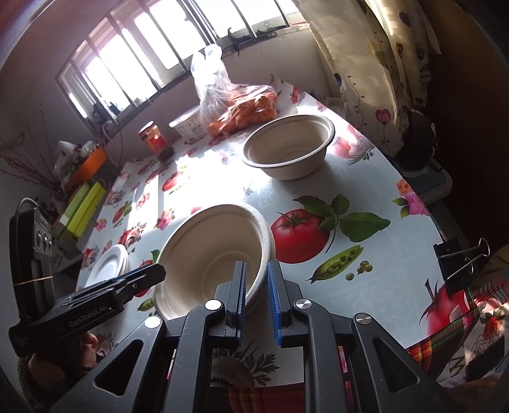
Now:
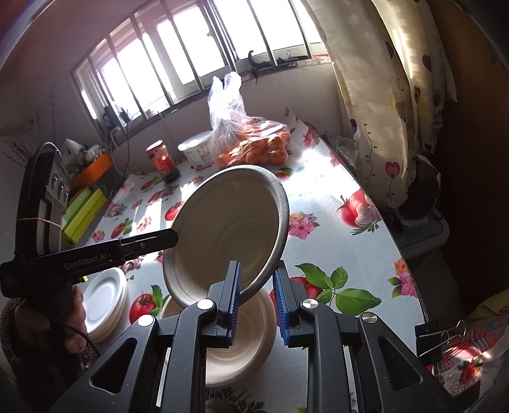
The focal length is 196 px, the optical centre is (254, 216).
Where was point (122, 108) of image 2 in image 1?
[110, 102]
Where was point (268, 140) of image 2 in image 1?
[254, 100]
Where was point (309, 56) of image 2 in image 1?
[287, 25]
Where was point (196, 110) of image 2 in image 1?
[183, 89]
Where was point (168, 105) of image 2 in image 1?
[155, 91]
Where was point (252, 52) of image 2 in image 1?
[231, 29]
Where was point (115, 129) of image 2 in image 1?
[106, 123]
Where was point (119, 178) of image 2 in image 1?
[116, 169]
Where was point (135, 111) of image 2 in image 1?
[123, 102]
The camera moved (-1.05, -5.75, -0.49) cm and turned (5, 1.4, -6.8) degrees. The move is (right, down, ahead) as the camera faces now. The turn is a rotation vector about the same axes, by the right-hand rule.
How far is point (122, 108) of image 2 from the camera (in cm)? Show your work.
Same point in image 1: (110, 102)
Lens distortion: too large to triangulate
Estimated depth: about 64.5 cm
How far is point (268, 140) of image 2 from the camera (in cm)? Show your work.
Same point in image 1: (254, 100)
Lens distortion: too large to triangulate
Estimated depth: about 43.3 cm
